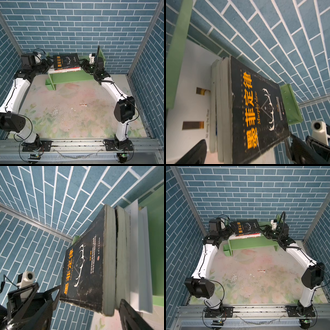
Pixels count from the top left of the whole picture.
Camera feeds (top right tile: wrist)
tool tip to the black book seen at (258, 110), distance please
A rough figure will do.
9 cm
Tell me the sideways offset of the white book seen at (193, 79) relative to the end effector. A rough figure will do.
left 9 cm
What's the approach distance from the fingertips to the white book seen at (193, 79)? A rough figure will do.
8 cm
In the wrist camera, up or down from the end effector centerline, how far is the white book seen at (193, 79)? A rough figure will do.
up 3 cm
